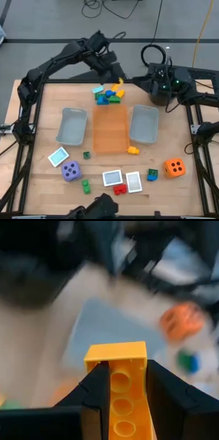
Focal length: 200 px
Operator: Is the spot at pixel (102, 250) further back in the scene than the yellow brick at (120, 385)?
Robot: Yep.
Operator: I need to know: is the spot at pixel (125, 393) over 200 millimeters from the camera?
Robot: Nope.
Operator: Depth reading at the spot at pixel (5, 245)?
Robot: 365 millimeters.
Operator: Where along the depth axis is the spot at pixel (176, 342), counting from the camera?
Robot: 576 millimeters.
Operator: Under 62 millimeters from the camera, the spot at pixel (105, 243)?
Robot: Nope.
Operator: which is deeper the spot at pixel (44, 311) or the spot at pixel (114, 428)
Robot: The spot at pixel (44, 311).
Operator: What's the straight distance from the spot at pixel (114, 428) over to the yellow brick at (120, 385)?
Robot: 27 millimeters.
